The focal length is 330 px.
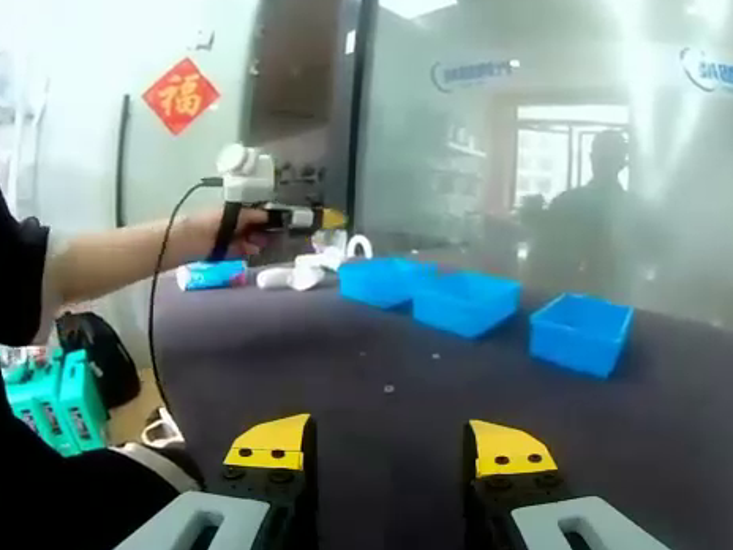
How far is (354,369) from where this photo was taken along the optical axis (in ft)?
1.165

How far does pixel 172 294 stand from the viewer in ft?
1.887

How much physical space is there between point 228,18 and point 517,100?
1.726 meters

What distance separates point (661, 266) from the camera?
1.554 ft

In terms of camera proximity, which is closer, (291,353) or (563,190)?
(291,353)

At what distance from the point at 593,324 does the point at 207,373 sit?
52.0 centimetres

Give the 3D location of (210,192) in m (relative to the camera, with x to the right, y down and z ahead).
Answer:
(-0.848, -0.437, 1.635)

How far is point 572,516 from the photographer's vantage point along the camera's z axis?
0.049 metres

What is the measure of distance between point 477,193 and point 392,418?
0.642 meters

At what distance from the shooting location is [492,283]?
1.814 ft

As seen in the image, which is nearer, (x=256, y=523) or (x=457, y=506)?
(x=256, y=523)

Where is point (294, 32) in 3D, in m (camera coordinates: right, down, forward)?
(-0.387, -1.185, 1.311)

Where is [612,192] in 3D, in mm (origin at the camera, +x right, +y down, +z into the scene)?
(493, -167, 530)

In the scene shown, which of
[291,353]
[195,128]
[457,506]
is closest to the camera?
[457,506]

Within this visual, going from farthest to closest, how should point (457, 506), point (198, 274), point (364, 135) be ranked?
point (364, 135) > point (198, 274) > point (457, 506)

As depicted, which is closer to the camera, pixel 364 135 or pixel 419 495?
pixel 419 495

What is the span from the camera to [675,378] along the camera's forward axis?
0.865 ft

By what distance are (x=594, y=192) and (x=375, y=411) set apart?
612mm

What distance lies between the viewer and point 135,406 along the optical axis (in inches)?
48.28

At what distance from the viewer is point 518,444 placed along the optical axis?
83 mm

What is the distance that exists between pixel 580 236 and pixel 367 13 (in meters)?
0.997

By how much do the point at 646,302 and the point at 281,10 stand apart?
2.027 meters

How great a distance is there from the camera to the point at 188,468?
34.6 centimetres
